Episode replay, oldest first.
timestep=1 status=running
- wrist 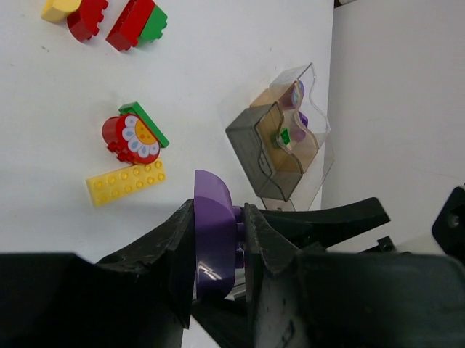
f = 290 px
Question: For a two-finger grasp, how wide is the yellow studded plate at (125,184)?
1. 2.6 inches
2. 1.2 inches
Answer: 2

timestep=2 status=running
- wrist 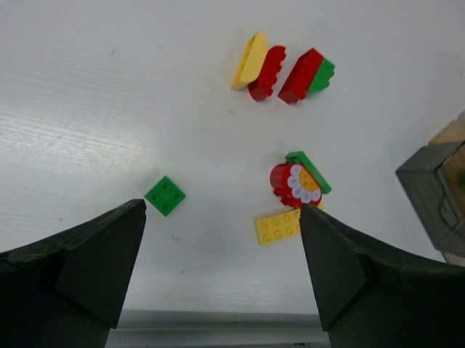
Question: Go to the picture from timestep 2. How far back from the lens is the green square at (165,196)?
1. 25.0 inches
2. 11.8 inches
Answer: 2

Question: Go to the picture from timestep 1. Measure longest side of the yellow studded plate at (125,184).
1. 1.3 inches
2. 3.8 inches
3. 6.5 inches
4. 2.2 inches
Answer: 2

